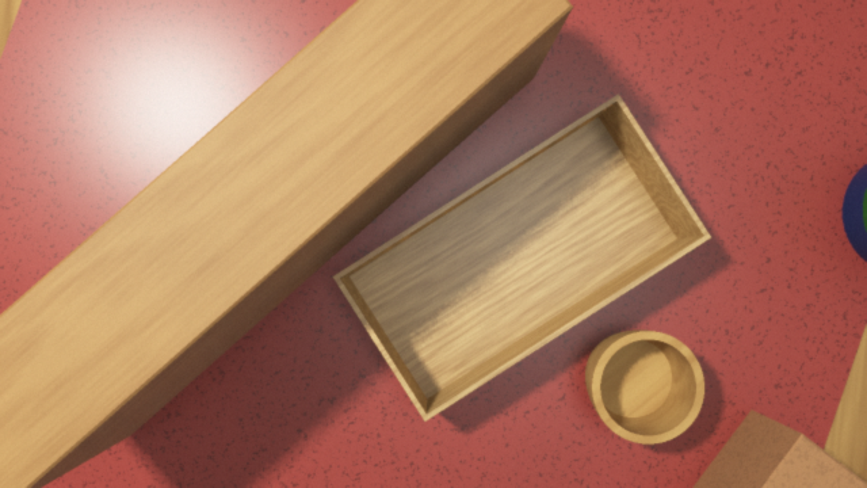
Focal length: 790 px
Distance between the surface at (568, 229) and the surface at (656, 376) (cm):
6.5 cm
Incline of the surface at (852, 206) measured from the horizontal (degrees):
90°
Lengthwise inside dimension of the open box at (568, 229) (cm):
11.5 cm
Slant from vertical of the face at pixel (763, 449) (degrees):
0°
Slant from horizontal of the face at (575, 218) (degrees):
0°
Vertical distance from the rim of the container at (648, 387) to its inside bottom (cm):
2.2 cm
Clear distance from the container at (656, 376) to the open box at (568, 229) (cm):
1.3 cm
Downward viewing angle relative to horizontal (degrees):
89°
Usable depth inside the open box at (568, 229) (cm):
3.1 cm
